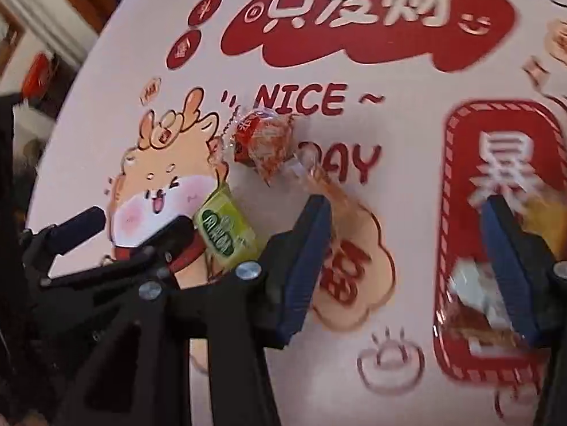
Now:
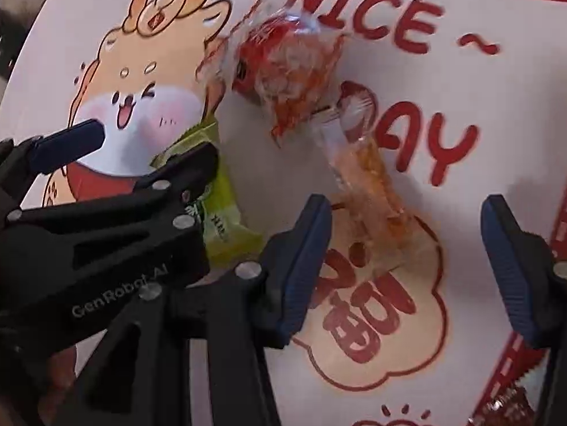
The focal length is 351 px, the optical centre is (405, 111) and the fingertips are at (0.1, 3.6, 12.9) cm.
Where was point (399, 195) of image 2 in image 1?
[344, 195]
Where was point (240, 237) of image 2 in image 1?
[257, 243]
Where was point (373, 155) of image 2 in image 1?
[322, 173]
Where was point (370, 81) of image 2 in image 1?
[314, 138]
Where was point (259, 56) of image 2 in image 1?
[247, 136]
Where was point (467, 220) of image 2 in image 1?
[387, 198]
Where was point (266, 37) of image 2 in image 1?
[248, 125]
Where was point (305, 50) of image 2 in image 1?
[272, 128]
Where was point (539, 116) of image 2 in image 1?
[416, 128]
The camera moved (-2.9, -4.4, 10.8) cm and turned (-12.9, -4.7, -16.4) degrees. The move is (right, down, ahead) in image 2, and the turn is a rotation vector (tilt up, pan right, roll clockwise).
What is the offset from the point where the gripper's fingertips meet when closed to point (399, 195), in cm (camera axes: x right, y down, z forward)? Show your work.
Same point in image 1: (344, 195)
Lens distortion: small
Corrected for the turn = (344, 195) rotated by (12.9, 4.7, 16.4) degrees = (365, 99)
Disparity in y = 99 - 195 = -96 px
Pixels from centre = 99 - 111 = -12 px
Depth = (focal length * move down - pixels from centre * move ahead) / disparity = (351 * (-4.4) - (-12) * 10.8) / (-96) = (-1544.4 - (-129.6)) / (-96) = -1414.8 / (-96) = 14.7 cm
Right of the camera = (x - centre x) * depth / focal length = (399 - 405) * 14.7 / 351 = -0.3 cm
Down from the camera = (y - centre y) * depth / focal length = (195 - 111) * 14.7 / 351 = 3.5 cm
From the fingertips = (right, down, depth) - fingertips = (-0.3, 3.5, 14.7) - (0.1, 3.6, 12.9) = (-0.4, -0.1, 1.8) cm
If I closed now, would that point be between the fingertips? no
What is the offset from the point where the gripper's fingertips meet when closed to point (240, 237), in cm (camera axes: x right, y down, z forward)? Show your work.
Same point in image 1: (257, 243)
Lens distortion: large, but it mostly cancels out here
Corrected for the turn = (257, 243) rotated by (12.9, 4.7, 16.4) degrees = (277, 118)
Disparity in y = 118 - 237 = -119 px
Pixels from centre = 118 - 111 = 7 px
Depth = (focal length * move down - pixels from centre * move ahead) / disparity = (351 * (-4.4) - 7 * 10.8) / (-119) = (-1544.4 - 75.6) / (-119) = -1620 / (-119) = 13.6 cm
Right of the camera ≈ -7.3 cm
Down from the camera ≈ 5.6 cm
From the fingertips = (right, down, depth) - fingertips = (-7.3, 5.6, 13.6) - (0.1, 3.6, 12.9) = (-7.4, 2.0, 0.7) cm
If I closed now, would that point be between the fingertips? no
